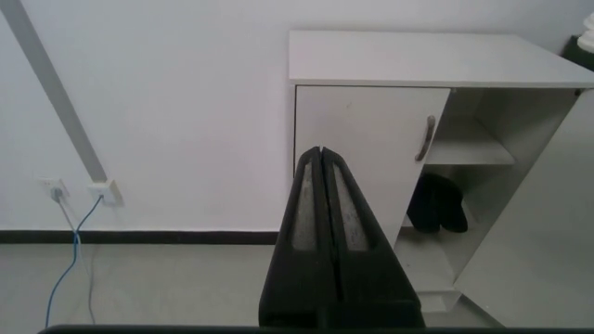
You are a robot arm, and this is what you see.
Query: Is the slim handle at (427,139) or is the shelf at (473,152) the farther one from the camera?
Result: the shelf
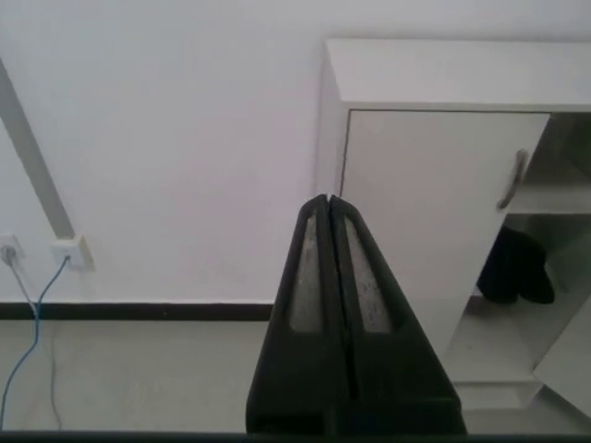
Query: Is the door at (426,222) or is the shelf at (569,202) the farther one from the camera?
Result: the shelf
